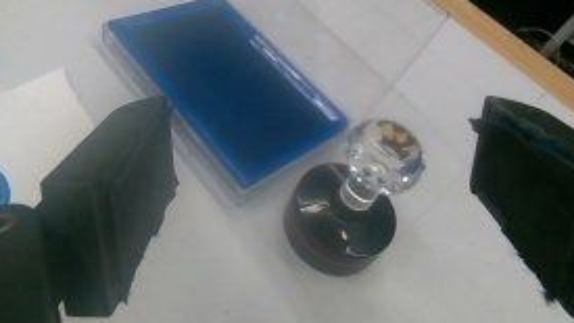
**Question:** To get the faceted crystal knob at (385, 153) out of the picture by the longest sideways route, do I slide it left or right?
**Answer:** left

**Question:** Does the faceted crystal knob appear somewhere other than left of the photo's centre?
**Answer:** yes

